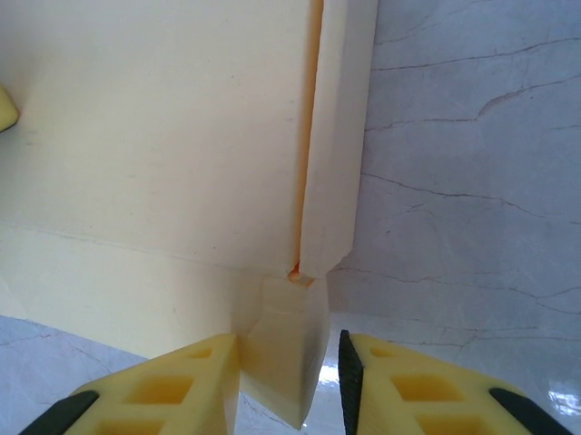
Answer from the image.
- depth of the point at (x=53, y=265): 4.7 inches.
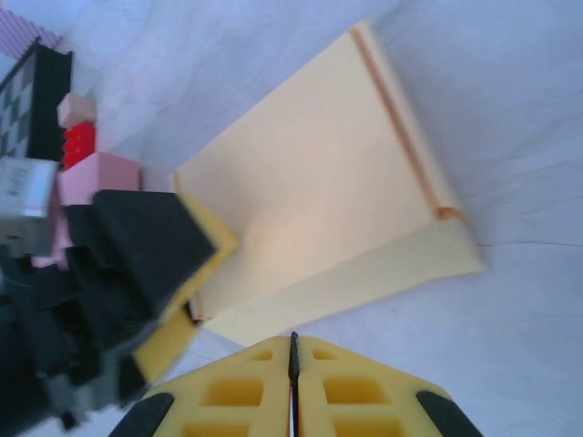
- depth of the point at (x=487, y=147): 6.5 inches.
